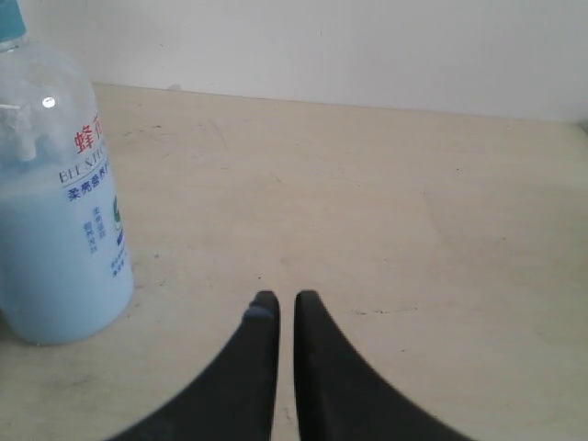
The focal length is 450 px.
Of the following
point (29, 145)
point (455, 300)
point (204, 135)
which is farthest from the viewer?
point (204, 135)

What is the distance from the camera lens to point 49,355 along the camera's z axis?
292 mm

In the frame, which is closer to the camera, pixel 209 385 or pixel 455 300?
pixel 209 385

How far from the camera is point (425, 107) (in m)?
0.607

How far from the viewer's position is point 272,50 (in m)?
0.583

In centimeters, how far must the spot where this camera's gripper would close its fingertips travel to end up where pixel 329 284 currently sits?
23.0

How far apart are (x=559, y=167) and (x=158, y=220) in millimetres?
429

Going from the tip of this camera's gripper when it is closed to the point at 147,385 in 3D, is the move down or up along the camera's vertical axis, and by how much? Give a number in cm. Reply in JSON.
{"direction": "down", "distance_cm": 7.8}

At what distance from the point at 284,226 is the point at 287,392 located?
15.6 centimetres

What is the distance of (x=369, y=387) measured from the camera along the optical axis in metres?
0.074

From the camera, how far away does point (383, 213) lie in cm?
42.3

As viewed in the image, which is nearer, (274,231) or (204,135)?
(274,231)

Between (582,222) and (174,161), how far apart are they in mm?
406

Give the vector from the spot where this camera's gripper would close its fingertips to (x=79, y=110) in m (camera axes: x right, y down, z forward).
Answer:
(-0.112, -0.080, 0.120)

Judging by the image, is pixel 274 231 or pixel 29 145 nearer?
pixel 29 145

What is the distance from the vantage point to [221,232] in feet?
1.288

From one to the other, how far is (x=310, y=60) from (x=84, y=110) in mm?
389

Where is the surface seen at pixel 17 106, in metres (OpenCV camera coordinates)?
(-0.132, -0.046, 0.220)

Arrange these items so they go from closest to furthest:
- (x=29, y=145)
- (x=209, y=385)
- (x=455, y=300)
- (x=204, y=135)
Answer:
1. (x=209, y=385)
2. (x=29, y=145)
3. (x=455, y=300)
4. (x=204, y=135)

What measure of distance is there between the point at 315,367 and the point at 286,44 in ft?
1.796

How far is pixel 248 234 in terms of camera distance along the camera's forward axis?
391mm

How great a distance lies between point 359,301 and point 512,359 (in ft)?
0.342

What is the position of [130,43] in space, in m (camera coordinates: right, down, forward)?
(-0.215, -0.210, 0.603)

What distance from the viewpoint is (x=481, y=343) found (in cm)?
30.7

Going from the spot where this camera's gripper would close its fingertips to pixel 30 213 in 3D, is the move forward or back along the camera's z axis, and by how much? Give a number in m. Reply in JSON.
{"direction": "forward", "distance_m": 0.119}

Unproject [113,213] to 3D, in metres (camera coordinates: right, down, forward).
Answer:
(-0.111, 0.007, 0.283)

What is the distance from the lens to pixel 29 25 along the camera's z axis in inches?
23.80
